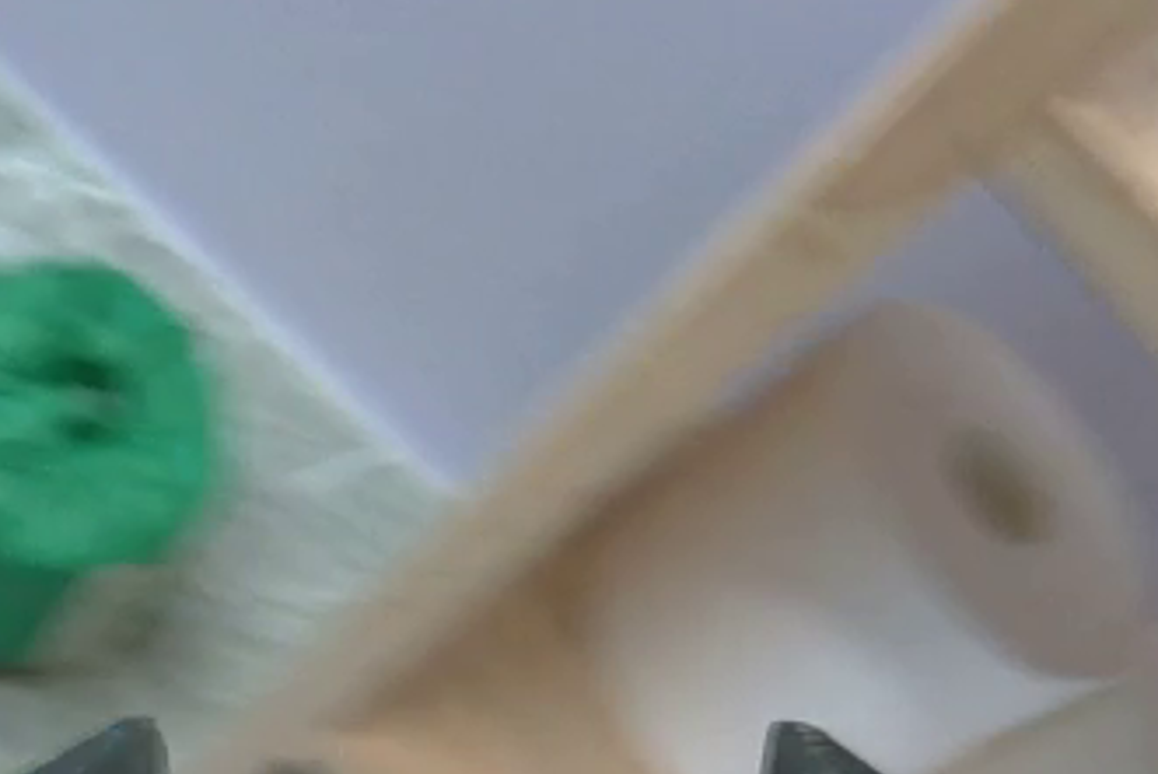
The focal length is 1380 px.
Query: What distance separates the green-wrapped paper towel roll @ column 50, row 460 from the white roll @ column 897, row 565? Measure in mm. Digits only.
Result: 263
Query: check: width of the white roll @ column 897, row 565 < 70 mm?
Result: Nope.
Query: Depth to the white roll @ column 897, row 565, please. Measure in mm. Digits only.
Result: 306
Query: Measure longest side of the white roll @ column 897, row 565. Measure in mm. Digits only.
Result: 147
